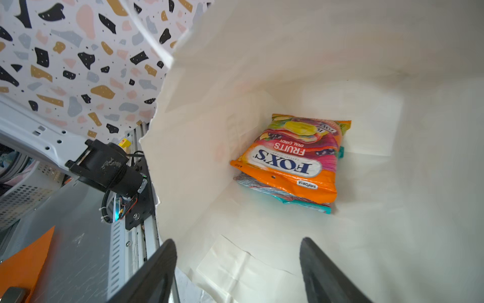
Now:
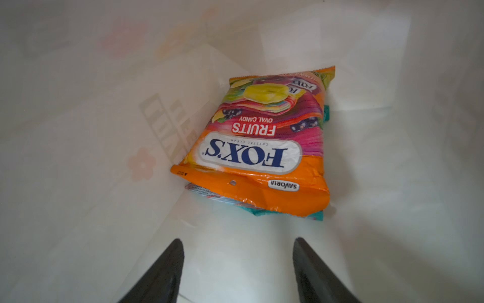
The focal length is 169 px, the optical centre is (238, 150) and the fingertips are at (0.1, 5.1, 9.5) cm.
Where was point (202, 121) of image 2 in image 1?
[252, 137]
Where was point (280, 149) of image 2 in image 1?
[307, 164]
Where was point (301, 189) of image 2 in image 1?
[318, 189]
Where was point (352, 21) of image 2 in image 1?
[365, 95]
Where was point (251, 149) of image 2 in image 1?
[287, 160]
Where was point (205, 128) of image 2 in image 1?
[254, 142]
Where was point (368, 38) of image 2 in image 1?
[376, 108]
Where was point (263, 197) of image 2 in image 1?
[293, 189]
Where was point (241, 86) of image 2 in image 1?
[282, 121]
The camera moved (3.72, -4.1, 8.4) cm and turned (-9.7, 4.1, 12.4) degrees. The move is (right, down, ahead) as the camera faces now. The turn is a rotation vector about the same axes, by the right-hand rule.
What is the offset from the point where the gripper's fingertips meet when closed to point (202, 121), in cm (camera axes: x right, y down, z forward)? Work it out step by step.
Match in image 1: (252, 137)
Lens distortion: small
Without the rotation = (252, 137) rotated by (9.7, -4.1, -12.4) degrees = (234, 106)
Parallax in x = 234 - 202 = 32 px
Pixels from centre = 234 - 238 = -4 px
Depth = (focal length × move right - pixels from centre × move ahead) / parallax = (169 × 3.72 - (-4) × 8.4) / 32 = (628.68 - (-33.6)) / 32 = 662.28 / 32 = 20.7 cm
Right of the camera ≈ -4.4 cm
Down from the camera ≈ -3.3 cm
From the fingertips = (right, down, depth) - fingertips = (-4.4, -3.3, 20.7) - (0.1, 5.1, 9.5) = (-4.5, -8.4, 11.2) cm
Between the fingers? no
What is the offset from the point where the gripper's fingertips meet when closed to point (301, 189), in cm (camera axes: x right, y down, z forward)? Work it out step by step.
Match in image 1: (318, 189)
Lens distortion: small
Without the rotation = (318, 189) rotated by (9.7, -4.1, -12.4) degrees = (306, 143)
Parallax in y = 143 - 189 = -46 px
Pixels from centre = 143 - 150 = -7 px
Depth = (focal length × move down - pixels from centre × move ahead) / parallax = (169 × (-4.1) - (-7) × 8.4) / (-46) = (-692.9 - (-58.8)) / (-46) = -634.1 / (-46) = 13.8 cm
Right of the camera ≈ 5.1 cm
Down from the camera ≈ 3.0 cm
From the fingertips = (right, down, depth) - fingertips = (5.1, 3.0, 13.8) - (0.1, 5.1, 9.5) = (5.0, -2.1, 4.3) cm
Between the fingers? no
